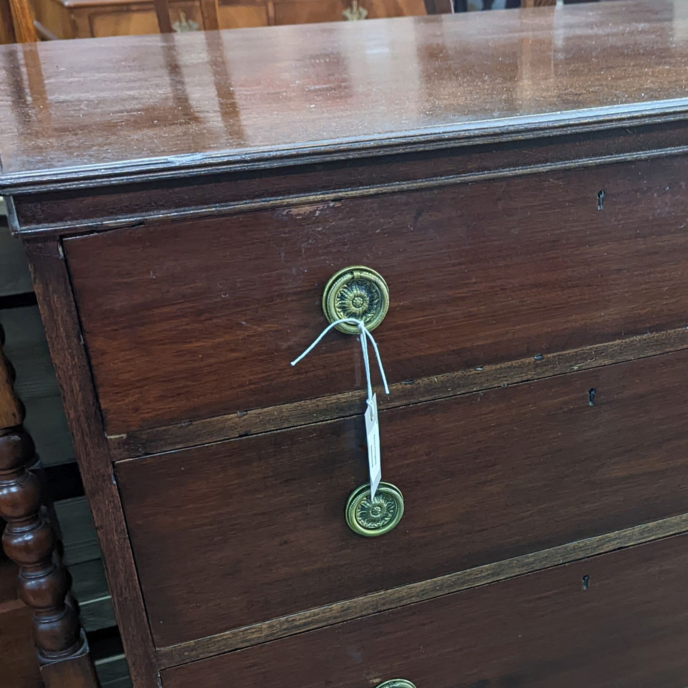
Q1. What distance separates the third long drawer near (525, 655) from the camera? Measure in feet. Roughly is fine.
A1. around 5 ft

